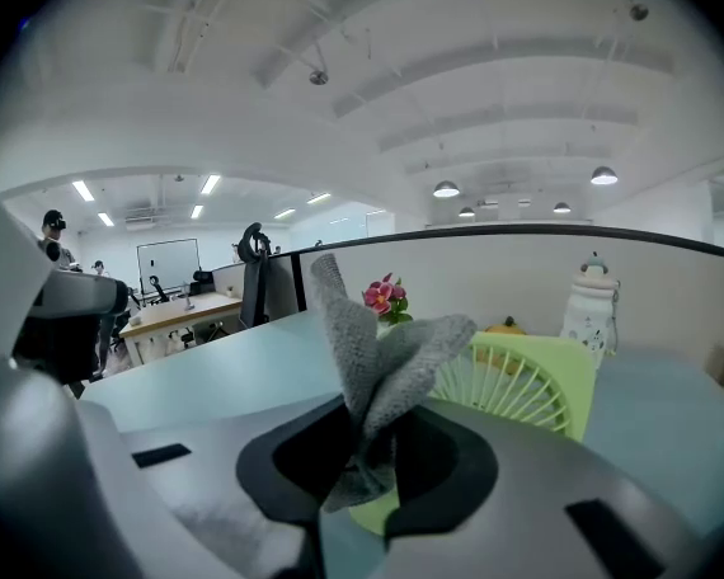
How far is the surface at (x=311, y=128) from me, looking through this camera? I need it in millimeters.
2567 mm.
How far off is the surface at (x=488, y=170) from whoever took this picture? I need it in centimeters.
About 392.7 cm.
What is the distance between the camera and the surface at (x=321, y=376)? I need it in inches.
Depth: 12.4 in.
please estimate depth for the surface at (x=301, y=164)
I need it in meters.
2.640 m or so.
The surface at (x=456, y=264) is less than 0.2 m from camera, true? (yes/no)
no
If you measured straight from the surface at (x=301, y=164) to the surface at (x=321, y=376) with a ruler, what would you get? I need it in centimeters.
That's roughly 326.2 cm.
